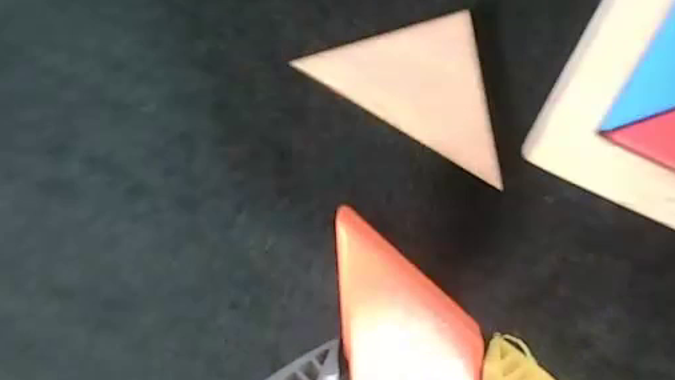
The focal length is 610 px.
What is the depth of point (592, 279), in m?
0.14
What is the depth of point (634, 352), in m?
0.14
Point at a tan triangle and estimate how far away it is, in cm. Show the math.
Location: (418, 80)
Endpoints: (395, 127), (465, 11)
Apparent size = √((465 − 395)² + (127 − 11)²) = 135 px
True size ≈ 2.5 cm
Distance = focal length × true size ÷ apparent size = 610 × 2.5 ÷ 135 = 11.3 cm
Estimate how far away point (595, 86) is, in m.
0.12
